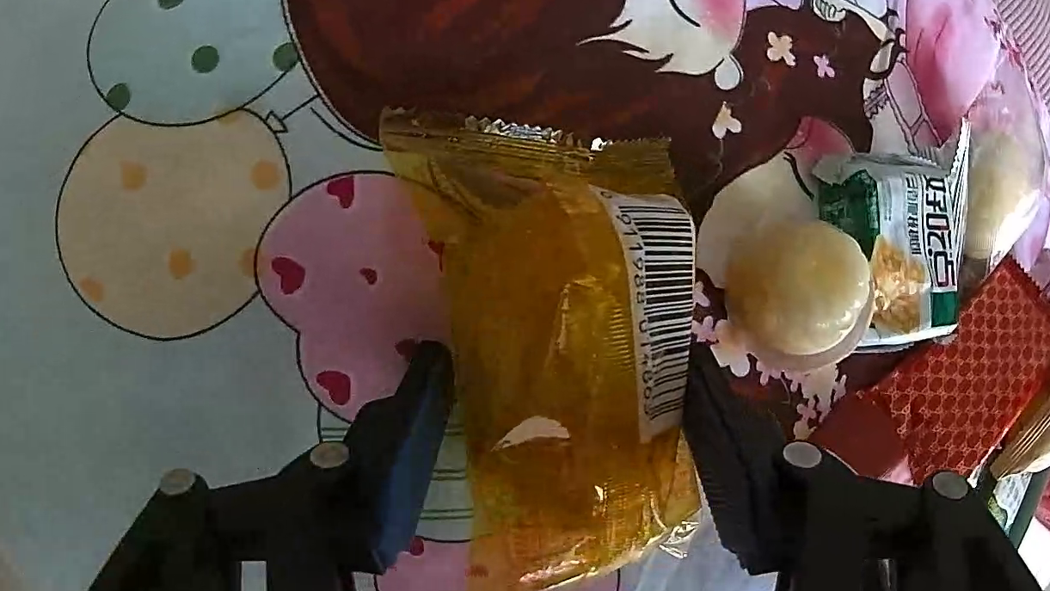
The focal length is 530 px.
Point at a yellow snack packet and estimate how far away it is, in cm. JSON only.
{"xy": [568, 243], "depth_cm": 9.3}
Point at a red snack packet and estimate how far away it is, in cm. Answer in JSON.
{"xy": [960, 390], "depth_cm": 15.2}
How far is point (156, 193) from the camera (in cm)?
9.7
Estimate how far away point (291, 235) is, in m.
0.110
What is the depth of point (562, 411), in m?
0.093
